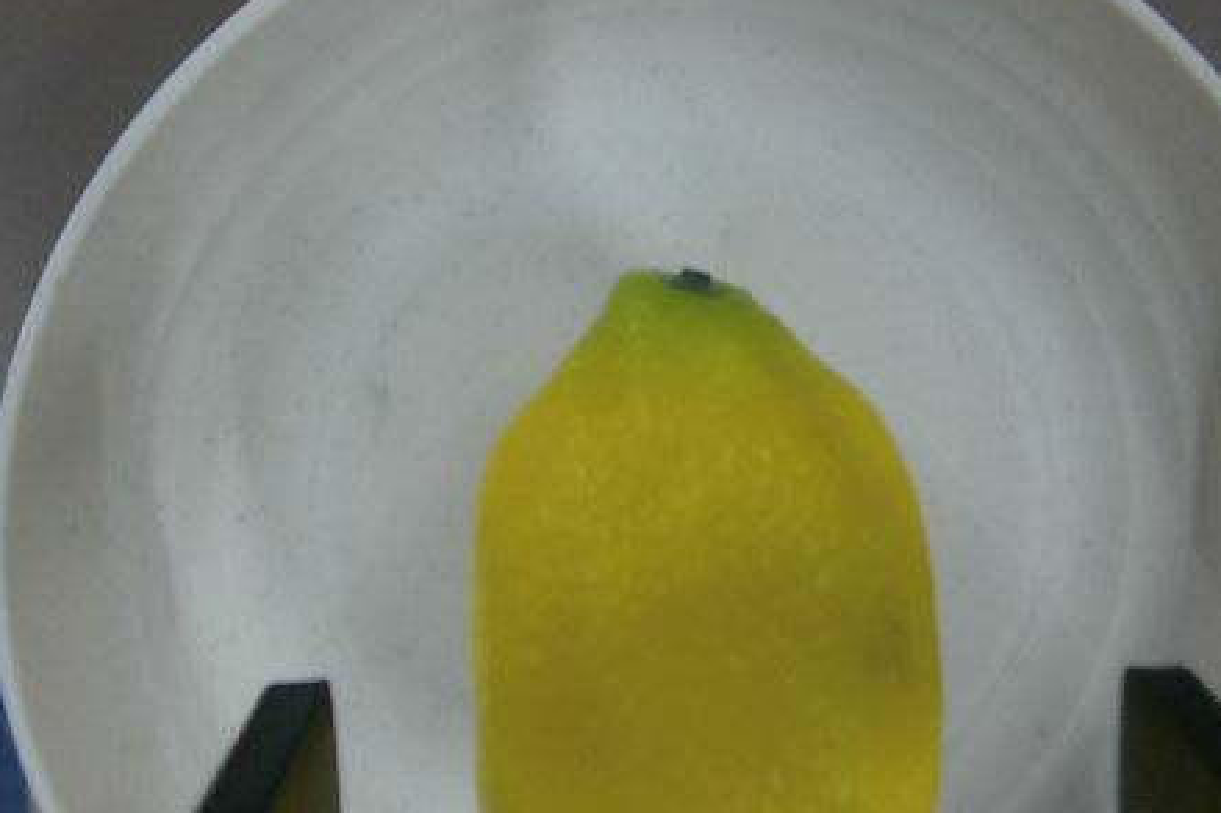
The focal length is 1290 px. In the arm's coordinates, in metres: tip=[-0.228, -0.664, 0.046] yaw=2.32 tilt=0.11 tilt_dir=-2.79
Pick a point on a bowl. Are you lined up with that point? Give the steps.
Bowl: pixel (800, 73)
Spot straight below the gripper: (719, 703)
Error right in the image ~ 0.019 m
Error up in the image ~ 0.082 m
Image right, in the arm's axes = (cos(yaw), sin(yaw)) = (cos(2.32), sin(2.32)) = (-0.681, 0.732)
Image up, in the arm's axes = (-sin(yaw), cos(yaw)) = (-0.732, -0.681)
Move = error right * image right + error up * image up = 0.019 * (-0.681, 0.732) + 0.082 * (-0.732, -0.681) = (-0.073, -0.042) m
Goal = tip + move = (-0.228, -0.664) + (-0.073, -0.042) = (-0.301, -0.706) m
Distance to move = sqrt((-0.073)**2 + (-0.042)**2) = 0.084 m
Lined up (within 0.02 m)? 0.084 >= 0.02, so no
